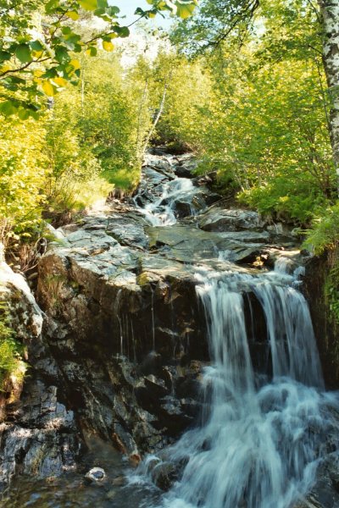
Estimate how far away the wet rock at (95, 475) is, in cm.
667.6
